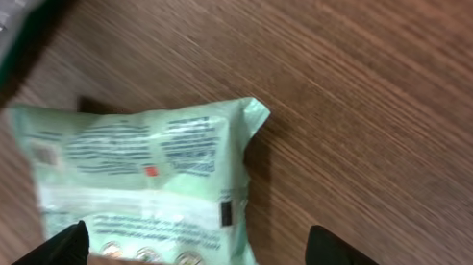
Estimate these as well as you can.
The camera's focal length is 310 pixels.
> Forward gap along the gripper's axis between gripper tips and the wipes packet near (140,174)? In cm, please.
4.1 centimeters
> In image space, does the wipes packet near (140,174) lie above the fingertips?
yes
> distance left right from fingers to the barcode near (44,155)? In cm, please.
left: 7.1 centimeters
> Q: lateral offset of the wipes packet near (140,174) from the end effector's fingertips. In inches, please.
left: 0.9 inches
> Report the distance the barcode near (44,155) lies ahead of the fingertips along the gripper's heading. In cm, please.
5.4 centimeters
